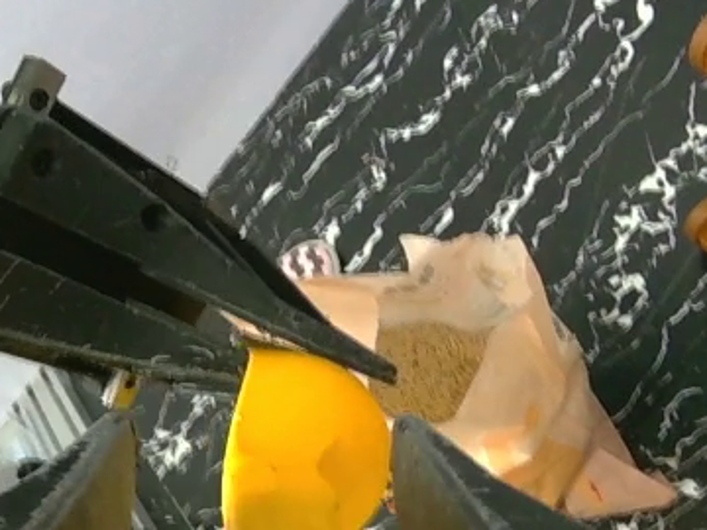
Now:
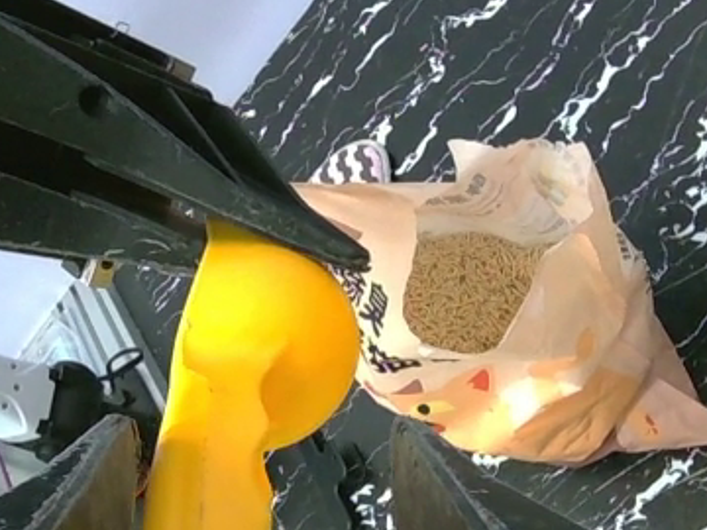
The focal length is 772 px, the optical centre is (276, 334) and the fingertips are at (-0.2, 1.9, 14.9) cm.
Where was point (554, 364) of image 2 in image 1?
[506, 433]
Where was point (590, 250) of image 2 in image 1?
[531, 329]
